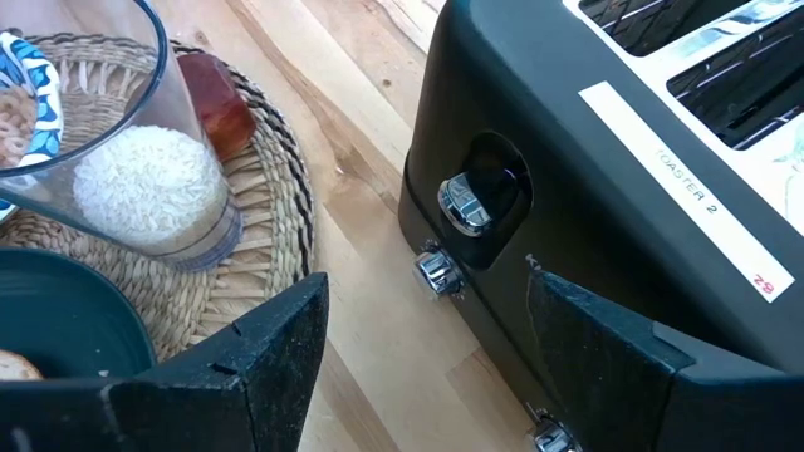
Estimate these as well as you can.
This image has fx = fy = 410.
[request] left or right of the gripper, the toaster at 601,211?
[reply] To reach the toaster at 601,211, the hand has to go right.
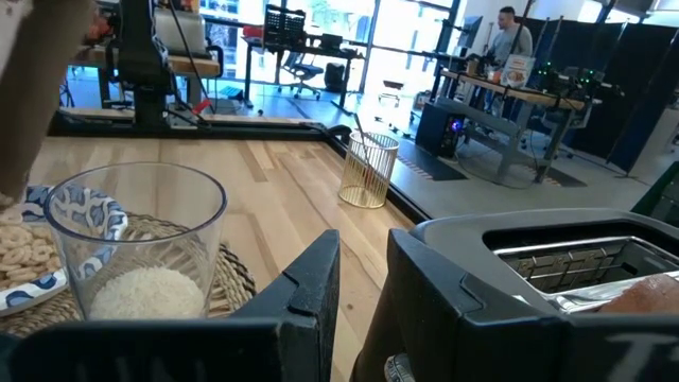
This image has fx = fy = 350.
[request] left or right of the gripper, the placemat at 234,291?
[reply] To reach the placemat at 234,291, the hand has to go left.
